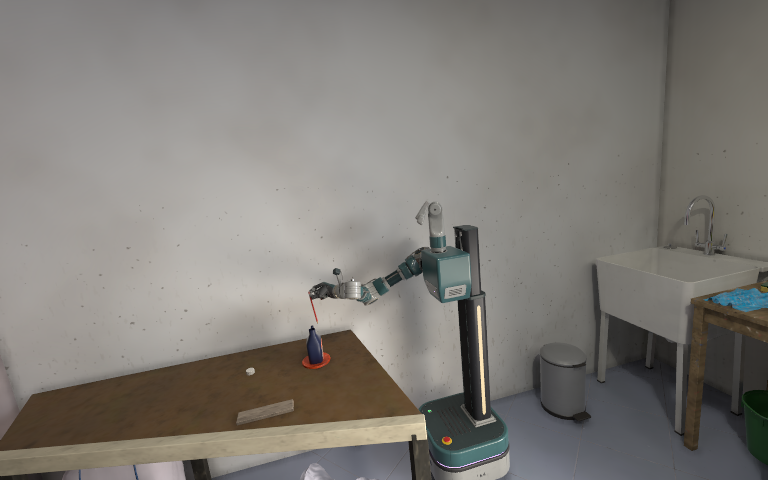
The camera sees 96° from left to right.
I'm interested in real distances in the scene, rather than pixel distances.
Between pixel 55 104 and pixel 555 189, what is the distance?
2526 millimetres

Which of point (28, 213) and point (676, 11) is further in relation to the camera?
point (676, 11)

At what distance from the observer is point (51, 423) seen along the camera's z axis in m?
1.361

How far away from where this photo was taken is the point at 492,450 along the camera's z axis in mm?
1621

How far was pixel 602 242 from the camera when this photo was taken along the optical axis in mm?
2268

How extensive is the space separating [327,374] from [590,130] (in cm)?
204.9

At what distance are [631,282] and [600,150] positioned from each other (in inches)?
32.36

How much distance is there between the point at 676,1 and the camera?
2.063m

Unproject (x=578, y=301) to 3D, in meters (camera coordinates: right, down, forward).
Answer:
(1.294, 0.409, 2.298)

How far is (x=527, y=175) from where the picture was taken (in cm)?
205.0

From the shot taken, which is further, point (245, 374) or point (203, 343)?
point (203, 343)

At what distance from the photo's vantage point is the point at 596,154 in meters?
2.146

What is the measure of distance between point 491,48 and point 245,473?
104.92 inches

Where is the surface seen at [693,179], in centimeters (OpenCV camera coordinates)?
(189.1, -37.0, 211.1)

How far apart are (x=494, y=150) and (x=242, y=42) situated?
1.391 m

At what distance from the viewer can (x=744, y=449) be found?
171.8 centimetres

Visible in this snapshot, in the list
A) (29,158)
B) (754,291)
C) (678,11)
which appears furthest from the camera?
(678,11)

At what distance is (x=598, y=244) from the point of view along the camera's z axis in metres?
2.263

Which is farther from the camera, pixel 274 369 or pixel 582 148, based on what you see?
pixel 582 148

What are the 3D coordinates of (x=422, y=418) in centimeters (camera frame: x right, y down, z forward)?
(13.0, 60.3, 116.7)

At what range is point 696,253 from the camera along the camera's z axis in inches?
81.84

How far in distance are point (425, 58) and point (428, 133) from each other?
1.229 ft

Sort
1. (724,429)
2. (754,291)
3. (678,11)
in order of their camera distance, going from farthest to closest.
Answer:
(678,11)
(724,429)
(754,291)
